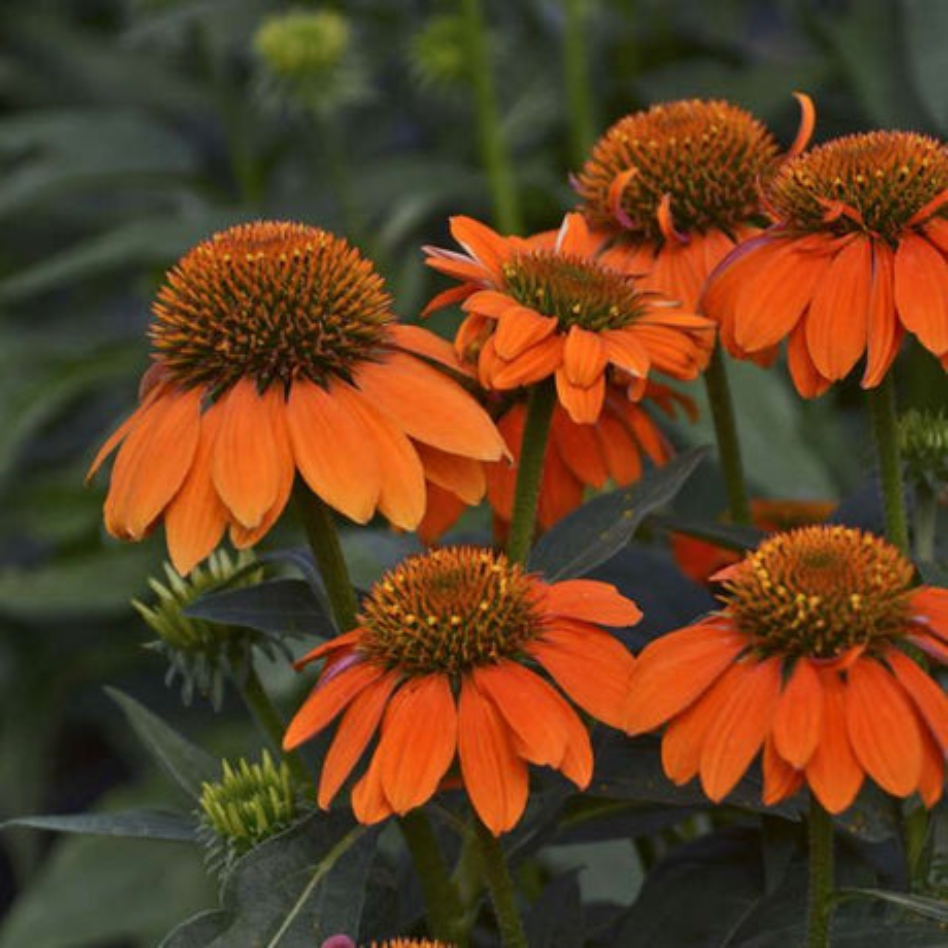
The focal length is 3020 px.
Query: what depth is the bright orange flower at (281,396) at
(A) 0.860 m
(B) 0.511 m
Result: B
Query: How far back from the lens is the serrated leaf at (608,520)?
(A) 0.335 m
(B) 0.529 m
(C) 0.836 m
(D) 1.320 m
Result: B
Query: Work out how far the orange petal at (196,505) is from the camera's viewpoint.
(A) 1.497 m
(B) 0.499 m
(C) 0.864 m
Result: B
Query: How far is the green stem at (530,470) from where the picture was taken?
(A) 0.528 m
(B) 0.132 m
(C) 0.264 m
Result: A
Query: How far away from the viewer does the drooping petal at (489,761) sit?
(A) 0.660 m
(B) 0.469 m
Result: B
